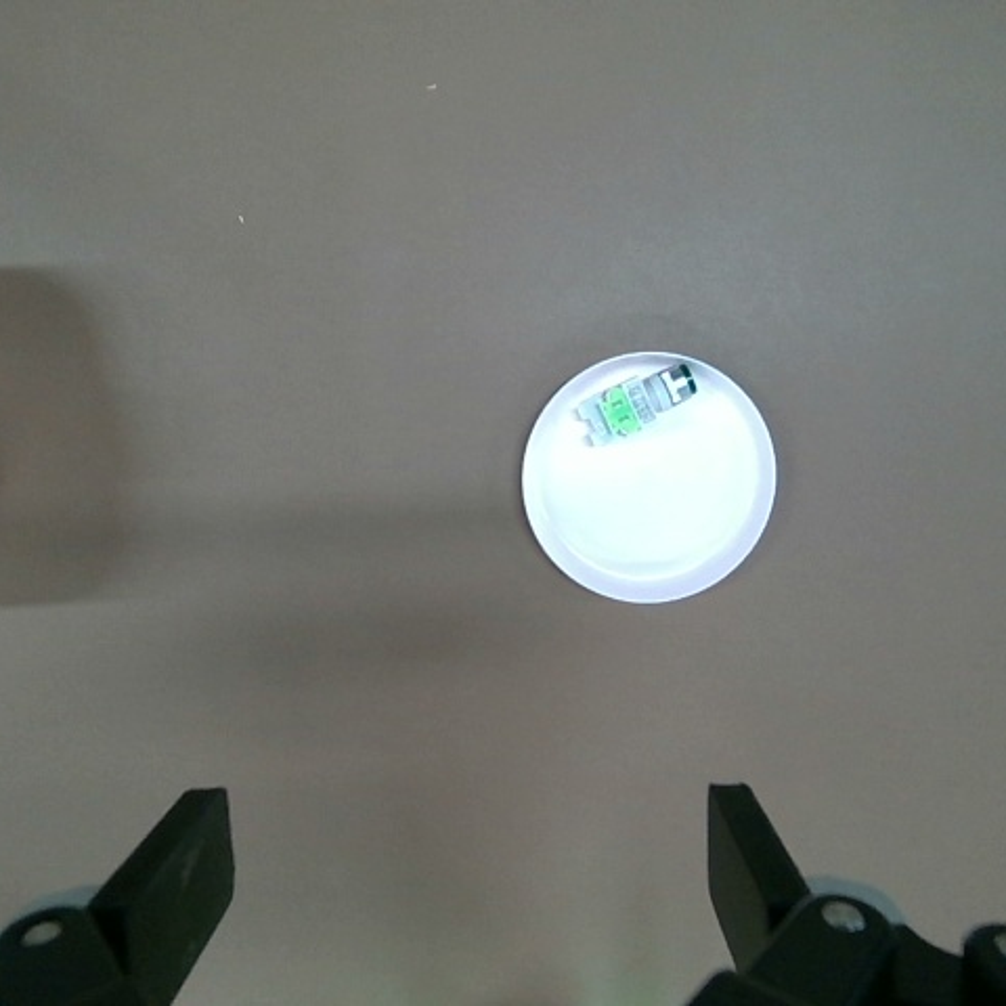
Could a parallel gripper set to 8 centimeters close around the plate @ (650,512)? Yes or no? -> no
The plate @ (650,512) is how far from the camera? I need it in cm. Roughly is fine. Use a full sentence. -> The distance from the camera to the plate @ (650,512) is 61 centimeters.
